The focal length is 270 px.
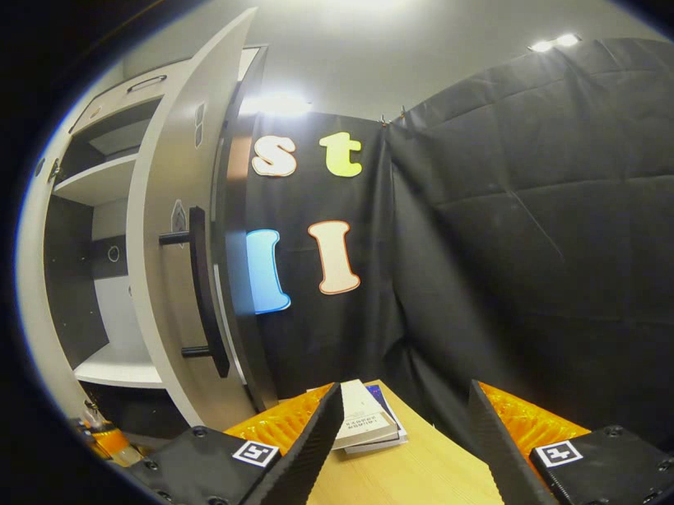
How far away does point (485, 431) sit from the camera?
7.8 centimetres

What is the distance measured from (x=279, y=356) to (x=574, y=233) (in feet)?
3.25

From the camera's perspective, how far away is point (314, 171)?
104.8 centimetres

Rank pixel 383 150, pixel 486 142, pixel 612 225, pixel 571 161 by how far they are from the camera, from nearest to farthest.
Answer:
1. pixel 612 225
2. pixel 571 161
3. pixel 486 142
4. pixel 383 150

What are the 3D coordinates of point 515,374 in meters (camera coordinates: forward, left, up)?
(0.566, -0.521, -0.424)

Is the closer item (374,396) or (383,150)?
(374,396)

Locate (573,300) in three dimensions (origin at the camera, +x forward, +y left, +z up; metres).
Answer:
(0.396, -0.523, -0.114)

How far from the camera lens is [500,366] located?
2.022 ft

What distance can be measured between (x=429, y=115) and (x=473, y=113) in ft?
0.82

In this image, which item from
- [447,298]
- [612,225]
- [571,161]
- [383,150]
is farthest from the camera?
[383,150]

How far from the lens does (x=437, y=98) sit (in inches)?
32.84

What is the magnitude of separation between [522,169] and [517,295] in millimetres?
388

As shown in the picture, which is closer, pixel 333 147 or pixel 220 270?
pixel 220 270

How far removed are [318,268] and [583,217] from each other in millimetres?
860

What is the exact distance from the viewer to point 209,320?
178 mm

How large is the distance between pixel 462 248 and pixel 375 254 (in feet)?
1.30

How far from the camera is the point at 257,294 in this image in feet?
2.66

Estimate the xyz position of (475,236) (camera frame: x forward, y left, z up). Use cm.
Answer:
(68.4, -40.1, 6.1)

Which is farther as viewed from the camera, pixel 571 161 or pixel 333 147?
pixel 333 147

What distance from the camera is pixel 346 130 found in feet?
3.71

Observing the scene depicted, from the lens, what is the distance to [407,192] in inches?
40.23

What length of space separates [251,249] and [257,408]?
0.57 metres

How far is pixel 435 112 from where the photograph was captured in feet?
2.77
